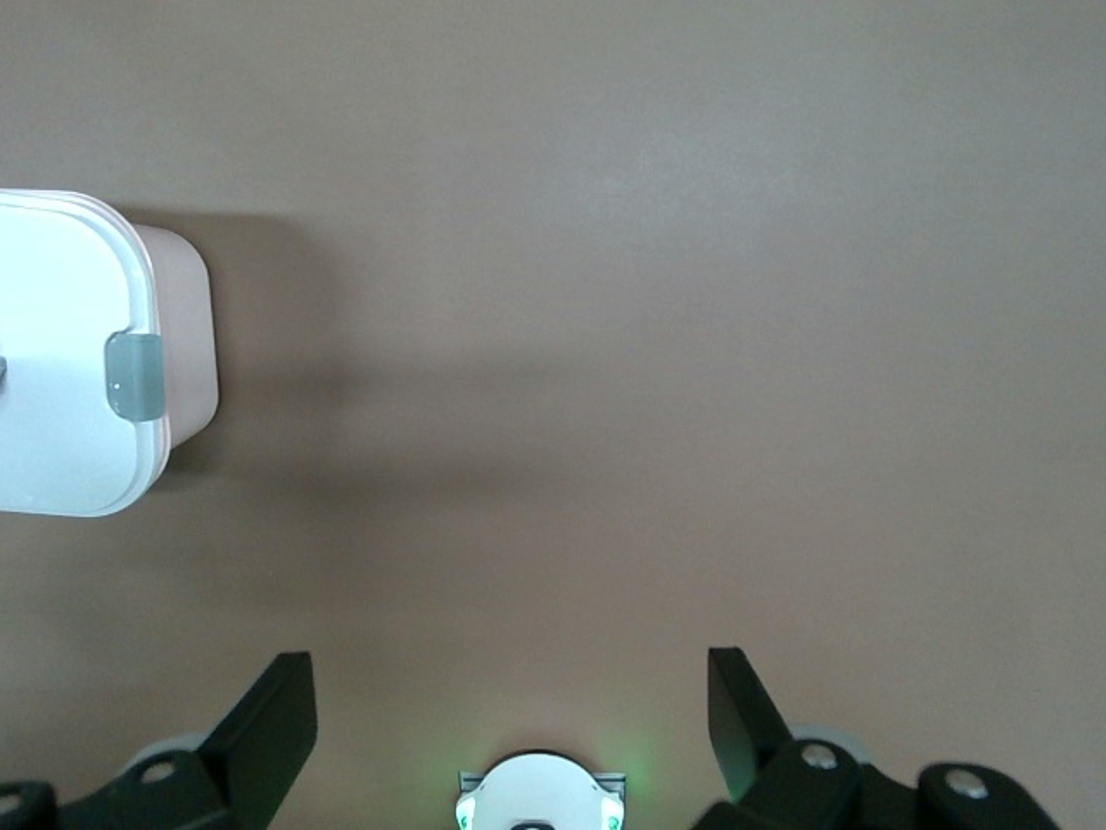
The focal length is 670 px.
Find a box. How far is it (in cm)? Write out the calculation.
Location: (182, 338)
Endpoints: (108, 206), (108, 514)
Size in pixels = 514 - 206 = 308 px
True size ≈ 23.8 cm
Distance from the camera = focal length * true size / size in pixels = 670 * 23.8 / 308 = 51.8 cm
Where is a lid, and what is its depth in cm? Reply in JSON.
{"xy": [54, 344], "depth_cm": 48.1}
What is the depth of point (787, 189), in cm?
59.5
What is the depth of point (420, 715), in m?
0.736
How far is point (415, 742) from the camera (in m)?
0.745
